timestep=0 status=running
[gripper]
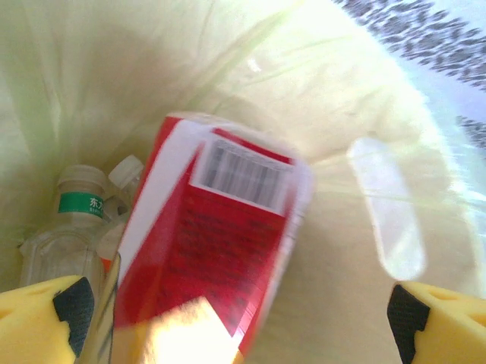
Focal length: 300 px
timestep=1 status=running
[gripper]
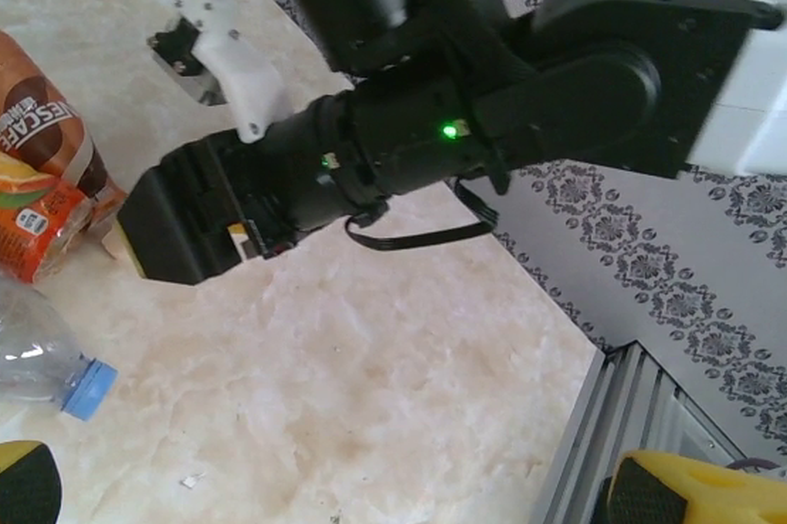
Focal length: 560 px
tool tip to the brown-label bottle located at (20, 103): 33.9 centimetres.
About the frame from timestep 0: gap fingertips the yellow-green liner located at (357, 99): 12.5 centimetres.
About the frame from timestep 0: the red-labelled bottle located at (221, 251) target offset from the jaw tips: 0.7 centimetres left, then 0.5 centimetres up, then 1.4 centimetres forward.
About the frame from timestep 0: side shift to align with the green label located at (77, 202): 14.0 centimetres left.
